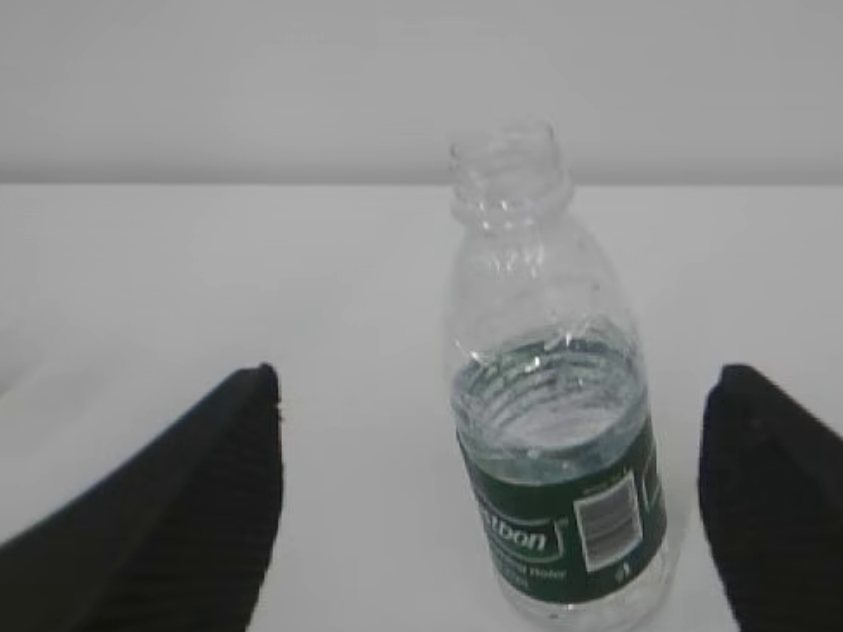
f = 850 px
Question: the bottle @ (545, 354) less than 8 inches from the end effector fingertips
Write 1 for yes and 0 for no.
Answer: 1

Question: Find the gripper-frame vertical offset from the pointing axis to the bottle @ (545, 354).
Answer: 2.6 inches down

